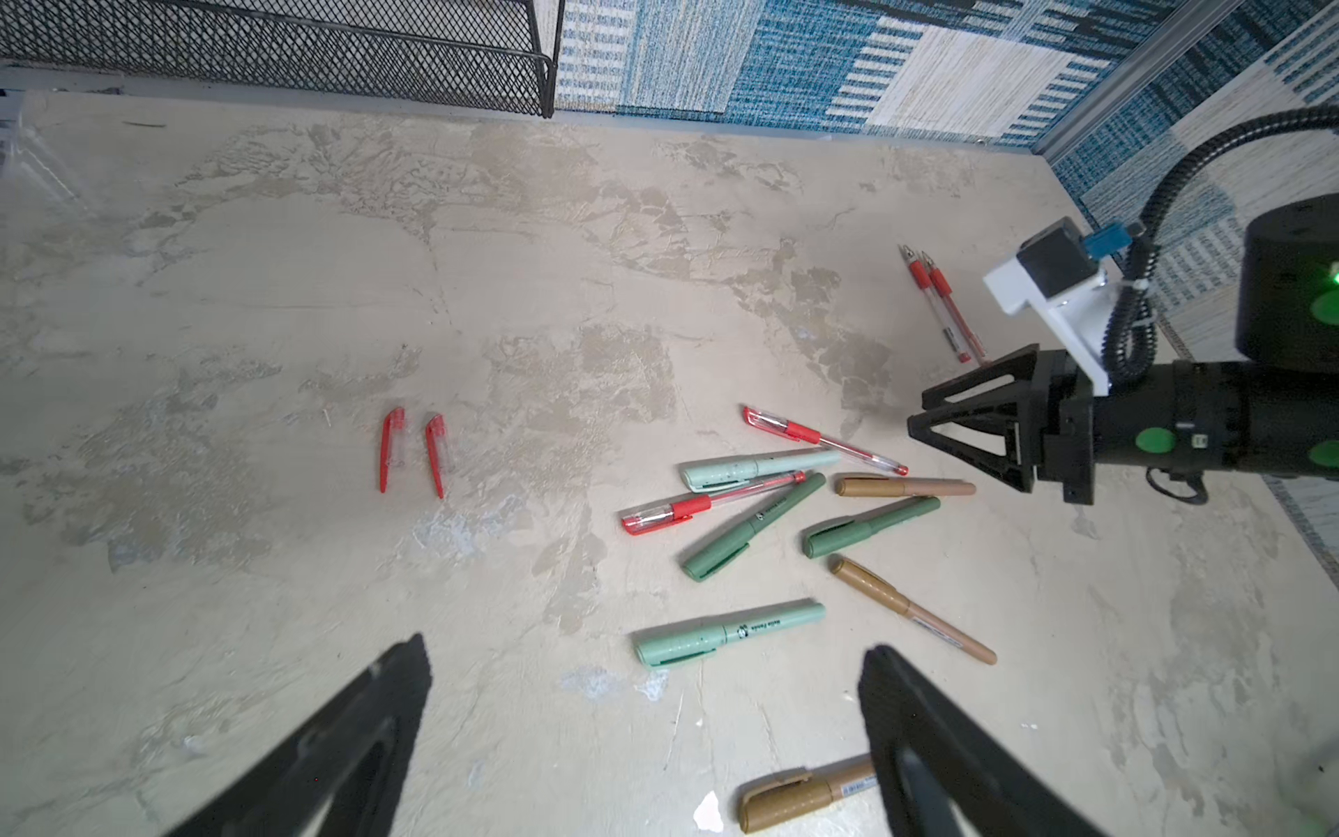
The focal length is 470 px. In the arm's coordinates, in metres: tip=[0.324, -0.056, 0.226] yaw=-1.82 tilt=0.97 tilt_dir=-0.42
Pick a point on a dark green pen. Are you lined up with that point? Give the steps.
Dark green pen: pixel (722, 550)
Going straight down, the gripper lands at: (553, 670)
Gap right in the picture ≈ 0.108 m
Gap up in the picture ≈ 0.067 m
Picture right, in the arm's axes = (cos(yaw), sin(yaw)) = (cos(-1.82), sin(-1.82)) = (-0.247, -0.969)
Picture up, in the arm's axes = (-sin(yaw), cos(yaw)) = (0.969, -0.247)
Move = gap right · picture right + gap up · picture up = 0.108 · (-0.247, -0.969) + 0.067 · (0.969, -0.247) = (0.038, -0.121) m
New position = tip + move = (0.324, -0.056) + (0.038, -0.121) = (0.362, -0.177) m
Length of the move = √(0.038² + (-0.121)²) = 0.127 m
Lined up (within 0.02 m)? 0.127 ≥ 0.02, so no
